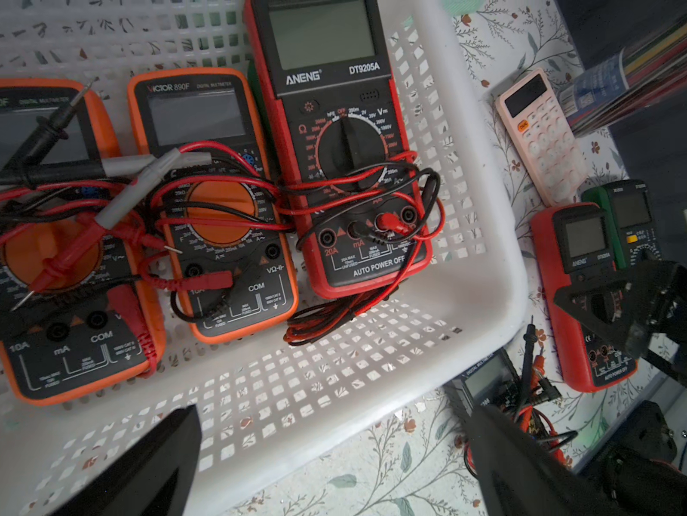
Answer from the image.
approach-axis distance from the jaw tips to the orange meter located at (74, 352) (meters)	0.06
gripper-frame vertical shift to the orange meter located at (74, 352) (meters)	0.03 down
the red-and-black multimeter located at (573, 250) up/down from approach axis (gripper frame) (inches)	2 down
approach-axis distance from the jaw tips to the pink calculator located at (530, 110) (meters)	0.31
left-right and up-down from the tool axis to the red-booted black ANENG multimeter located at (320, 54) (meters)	0.01 left / 0.11 up
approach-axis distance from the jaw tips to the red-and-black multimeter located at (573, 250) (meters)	0.22
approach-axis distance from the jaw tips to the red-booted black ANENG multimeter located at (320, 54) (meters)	0.16
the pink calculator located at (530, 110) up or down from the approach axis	up
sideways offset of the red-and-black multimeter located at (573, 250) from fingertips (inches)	10 right
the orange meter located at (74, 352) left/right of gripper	left
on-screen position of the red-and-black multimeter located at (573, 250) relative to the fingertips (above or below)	above
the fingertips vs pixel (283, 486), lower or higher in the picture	higher
